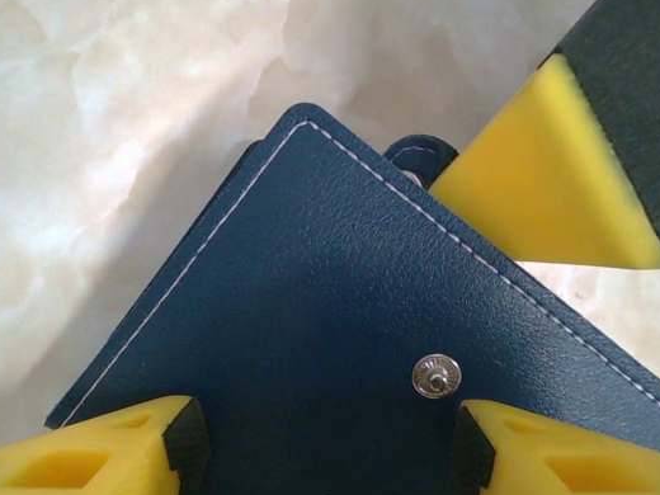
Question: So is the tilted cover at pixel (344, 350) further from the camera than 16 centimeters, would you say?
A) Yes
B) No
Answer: B

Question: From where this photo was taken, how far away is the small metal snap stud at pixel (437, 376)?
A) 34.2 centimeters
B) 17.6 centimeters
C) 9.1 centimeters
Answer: C

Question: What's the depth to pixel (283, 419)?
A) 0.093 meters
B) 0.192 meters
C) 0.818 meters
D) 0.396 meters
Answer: A

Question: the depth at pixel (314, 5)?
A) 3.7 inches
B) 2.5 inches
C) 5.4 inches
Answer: C

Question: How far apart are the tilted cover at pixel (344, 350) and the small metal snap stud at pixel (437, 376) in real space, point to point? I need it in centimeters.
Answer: 1.8 centimeters.

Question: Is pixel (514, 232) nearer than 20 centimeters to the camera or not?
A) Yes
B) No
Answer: A

